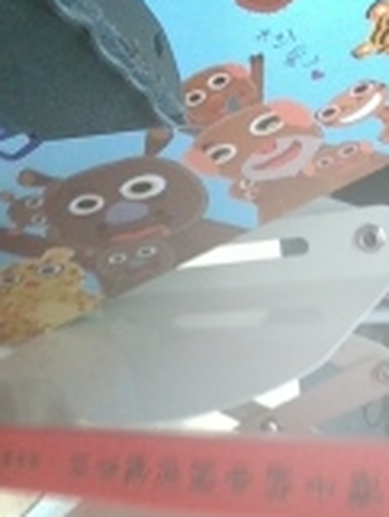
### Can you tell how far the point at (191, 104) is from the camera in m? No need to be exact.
About 0.16 m.

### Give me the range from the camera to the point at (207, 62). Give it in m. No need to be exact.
About 0.15 m.

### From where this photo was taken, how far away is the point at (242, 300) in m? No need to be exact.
About 0.24 m.

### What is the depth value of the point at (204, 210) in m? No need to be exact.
About 0.21 m.

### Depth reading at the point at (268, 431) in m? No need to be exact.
About 0.28 m.

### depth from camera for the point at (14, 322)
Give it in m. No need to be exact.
About 0.26 m.

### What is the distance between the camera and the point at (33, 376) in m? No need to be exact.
About 0.26 m.

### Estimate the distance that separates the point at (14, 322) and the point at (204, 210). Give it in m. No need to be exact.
About 0.10 m.

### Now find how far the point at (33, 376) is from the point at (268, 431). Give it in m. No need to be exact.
About 0.10 m.

